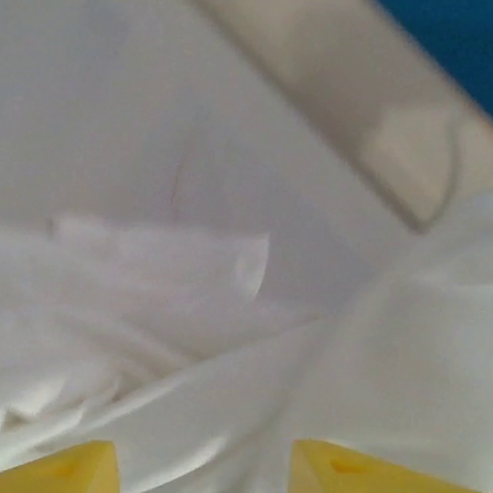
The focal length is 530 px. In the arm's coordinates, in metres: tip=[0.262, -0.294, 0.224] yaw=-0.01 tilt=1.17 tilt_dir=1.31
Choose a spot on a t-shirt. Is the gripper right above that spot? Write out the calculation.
T-shirt: pixel (34, 312)
Spot straight below the gripper: below the picture
Error right in the picture ≈ -0.001 m
Error up in the picture ≈ 0.150 m
Picture right, in the arm's axes = (cos(yaw), sin(yaw)) = (cos(-0.01), sin(-0.01)) = (1.000, -0.010)
Picture up, in the arm's axes = (-sin(yaw), cos(yaw)) = (0.010, 1.000)
Move = error right × picture right + error up × picture up = -0.001 × (1.000, -0.010) + 0.150 × (0.010, 1.000) = (0.001, 0.150) m
Goal = tip + move = (0.262, -0.294) + (0.001, 0.150) = (0.263, -0.144) m
Length of the move = √(0.001² + 0.150²) = 0.150 m
Lined up (within 0.02 m)? 0.150 ≥ 0.02, so no
